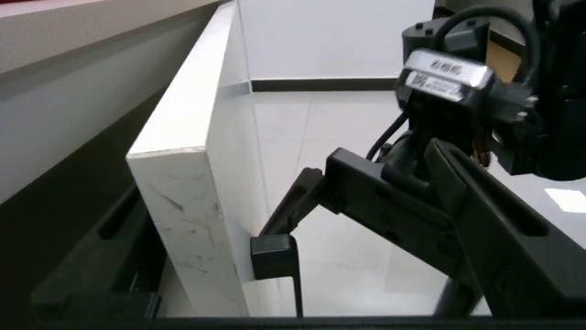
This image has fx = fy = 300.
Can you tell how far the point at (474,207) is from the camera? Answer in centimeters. 9.3 cm
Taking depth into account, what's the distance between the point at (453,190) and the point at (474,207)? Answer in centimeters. 1.1 cm
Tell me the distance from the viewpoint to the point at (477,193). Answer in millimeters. 92 mm
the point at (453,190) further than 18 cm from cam Nope
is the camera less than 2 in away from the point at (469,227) Nope
